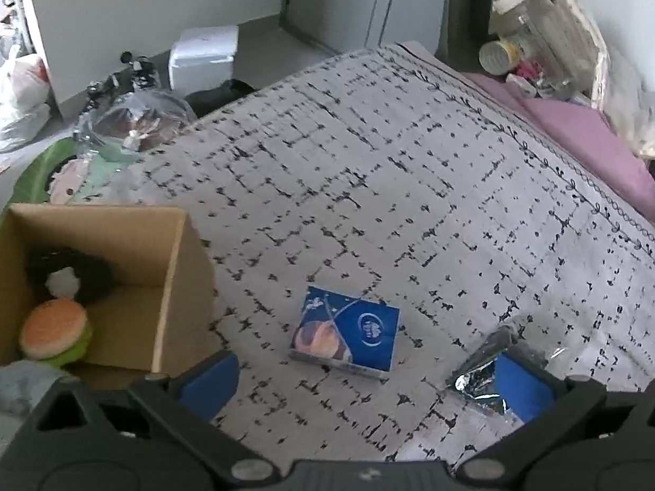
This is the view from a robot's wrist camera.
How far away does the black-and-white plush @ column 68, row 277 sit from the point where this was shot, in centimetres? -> 22.8 centimetres.
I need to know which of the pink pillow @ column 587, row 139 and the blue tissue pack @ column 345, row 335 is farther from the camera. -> The pink pillow.
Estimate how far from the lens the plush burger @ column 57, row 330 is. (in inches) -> 8.1 inches.
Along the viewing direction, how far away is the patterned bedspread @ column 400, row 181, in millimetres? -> 374 millimetres.
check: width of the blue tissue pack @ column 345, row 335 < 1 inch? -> No.
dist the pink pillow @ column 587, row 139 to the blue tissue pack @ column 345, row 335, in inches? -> 18.1 inches.
